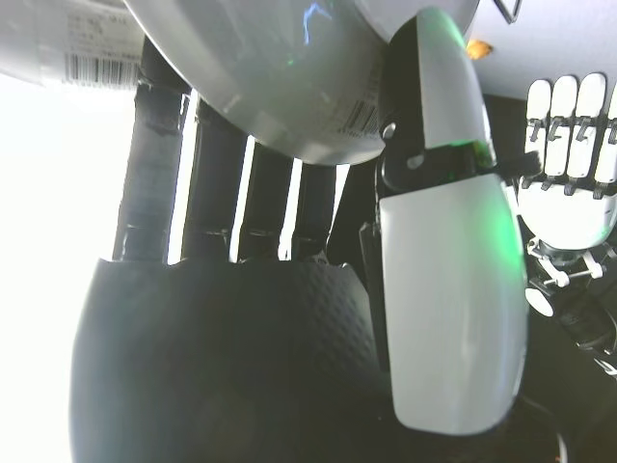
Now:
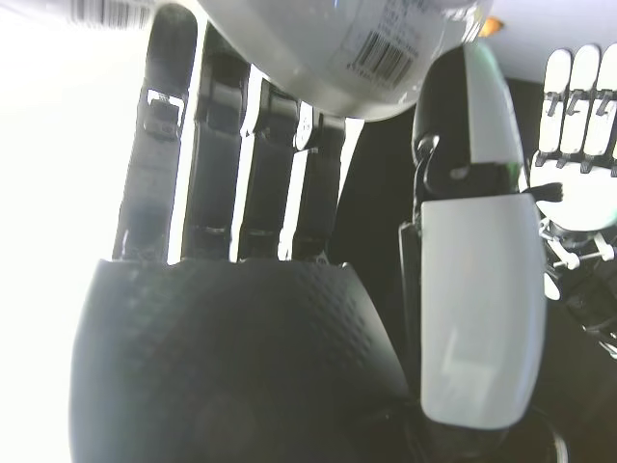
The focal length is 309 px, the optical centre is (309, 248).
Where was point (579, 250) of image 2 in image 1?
[569, 268]
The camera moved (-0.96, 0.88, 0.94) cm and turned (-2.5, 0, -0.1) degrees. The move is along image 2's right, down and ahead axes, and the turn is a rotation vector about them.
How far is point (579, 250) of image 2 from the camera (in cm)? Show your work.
Same point in image 1: (569, 268)
Lens distortion: too large to triangulate
Depth by eye ≈ 41.7 cm
